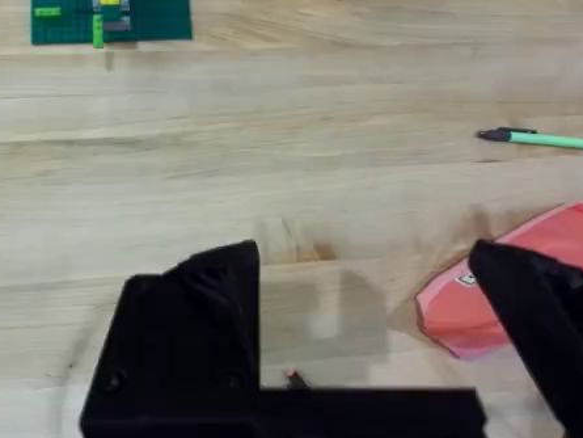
Q: Which has the larger depth value, the bag located at 575,243 or the spot at pixel 308,25?
A: The spot at pixel 308,25
Q: Which has the larger depth value, the spot at pixel 4,264 or the spot at pixel 182,11?
A: The spot at pixel 182,11
Q: How far away does the spot at pixel 188,118 sit from the point where this was shot in cm?
A: Approximately 47.4 cm
Q: What distance separates the spot at pixel 258,227 from the camera in cm?
A: Approximately 46.1 cm
Q: I want to know how far the spot at pixel 49,95 is from the camera. Measure in cm.
A: Approximately 45.7 cm
Q: Can you measure the spot at pixel 258,227 to the bag located at 575,243 in cm?
A: Approximately 28.1 cm
Q: depth from camera for the spot at pixel 322,101
Measure in cm.
A: Approximately 50.1 cm
Q: Kindly provide the distance between the spot at pixel 182,11 and the spot at pixel 188,118. Measure in cm.
A: Approximately 12.0 cm
